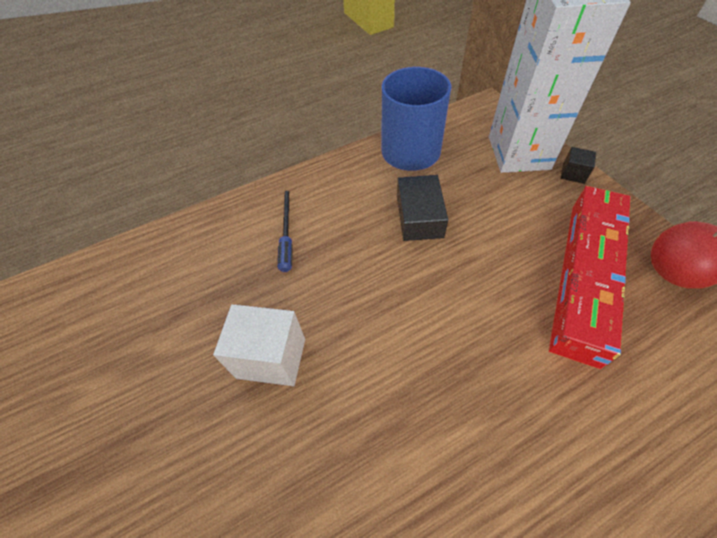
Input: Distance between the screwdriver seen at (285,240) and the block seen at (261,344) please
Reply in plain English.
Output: The straight-line distance between the screwdriver seen at (285,240) and the block seen at (261,344) is 15cm.
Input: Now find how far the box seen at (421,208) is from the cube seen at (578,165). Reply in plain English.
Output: The cube seen at (578,165) and the box seen at (421,208) are 21cm apart.
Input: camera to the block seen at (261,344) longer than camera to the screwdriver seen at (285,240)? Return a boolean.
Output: false
